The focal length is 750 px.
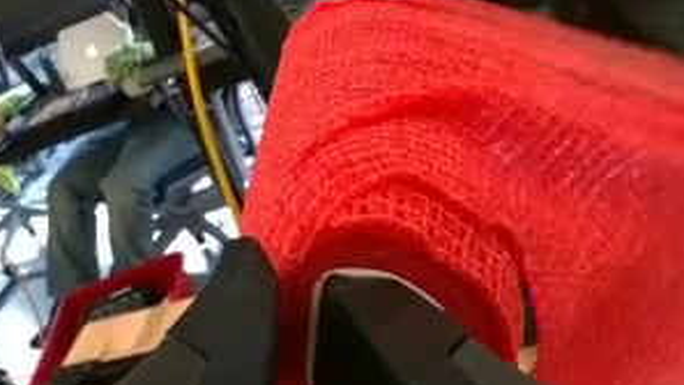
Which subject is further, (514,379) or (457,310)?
(457,310)

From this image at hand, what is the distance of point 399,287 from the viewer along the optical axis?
0.091 m

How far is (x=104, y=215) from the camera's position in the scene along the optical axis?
2.439m

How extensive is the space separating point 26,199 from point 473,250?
3.575 metres

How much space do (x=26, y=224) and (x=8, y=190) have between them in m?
0.197

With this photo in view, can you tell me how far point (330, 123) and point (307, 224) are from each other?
2.3 cm

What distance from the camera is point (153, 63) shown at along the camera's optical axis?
1054mm

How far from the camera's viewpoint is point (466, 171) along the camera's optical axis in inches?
4.44

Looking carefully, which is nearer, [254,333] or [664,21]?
[254,333]

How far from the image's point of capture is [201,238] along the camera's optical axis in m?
2.517

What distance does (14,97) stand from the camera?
7.759ft

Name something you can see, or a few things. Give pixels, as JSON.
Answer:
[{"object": "bandage", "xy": [505, 171]}]

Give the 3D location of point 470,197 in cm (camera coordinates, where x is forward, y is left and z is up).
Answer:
(10.9, -1.7, -0.1)

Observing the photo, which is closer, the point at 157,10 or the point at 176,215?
the point at 157,10

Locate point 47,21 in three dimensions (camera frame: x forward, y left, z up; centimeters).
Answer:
(321.1, 134.7, 78.0)

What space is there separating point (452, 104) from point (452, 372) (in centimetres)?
6.2

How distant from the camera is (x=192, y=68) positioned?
95.8 centimetres

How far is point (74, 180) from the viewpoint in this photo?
2.433m
